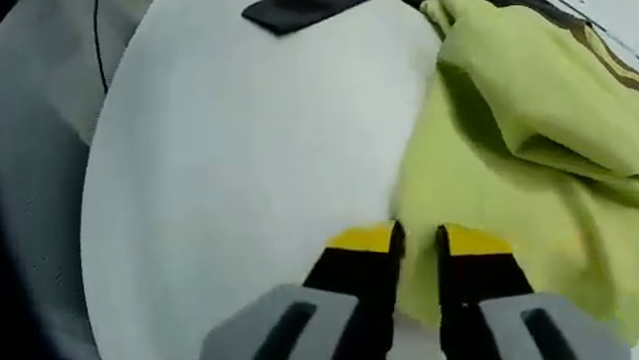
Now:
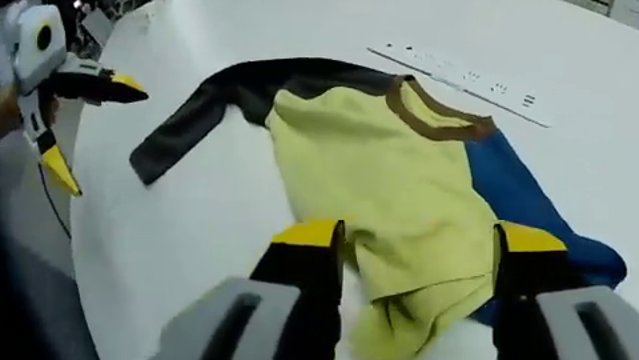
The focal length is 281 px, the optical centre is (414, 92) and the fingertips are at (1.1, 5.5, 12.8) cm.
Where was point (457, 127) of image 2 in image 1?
[638, 82]
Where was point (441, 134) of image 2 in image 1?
[626, 82]
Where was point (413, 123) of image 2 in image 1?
[603, 63]
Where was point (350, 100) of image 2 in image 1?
[539, 22]
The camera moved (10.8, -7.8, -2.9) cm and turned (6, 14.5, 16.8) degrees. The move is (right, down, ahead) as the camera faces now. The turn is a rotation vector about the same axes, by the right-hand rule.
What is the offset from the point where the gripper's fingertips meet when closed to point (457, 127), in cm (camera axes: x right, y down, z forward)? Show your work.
In image 1: (638, 82)
Lens distortion: too large to triangulate
Depth by eye ≈ 29.2 cm
Right of the camera = (x − centre x) × depth ÷ focal length = (457 − 414) × 29.2 ÷ 281 = 4.5 cm
Down from the camera = (y − centre y) × depth ÷ focal length = (127 − 92) × 29.2 ÷ 281 = 3.6 cm
From the fingertips = (right, down, depth) − fingertips = (4.5, 3.6, 29.2) − (1.1, 5.5, 12.8) = (3.4, -1.9, 16.4) cm
Is that point where the fingertips would close? no
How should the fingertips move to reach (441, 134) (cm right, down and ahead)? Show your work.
In image 1: (626, 82)
Lens distortion: too large to triangulate
Depth by eye ≈ 28.5 cm
Right of the camera = (x − centre x) × depth ÷ focal length = (441 − 414) × 28.5 ÷ 281 = 2.7 cm
Down from the camera = (y − centre y) × depth ÷ focal length = (134 − 92) × 28.5 ÷ 281 = 4.3 cm
From the fingertips = (right, down, depth) − fingertips = (2.7, 4.3, 28.5) − (1.1, 5.5, 12.8) = (1.6, -1.2, 15.7) cm
Is that point where the fingertips would close? no
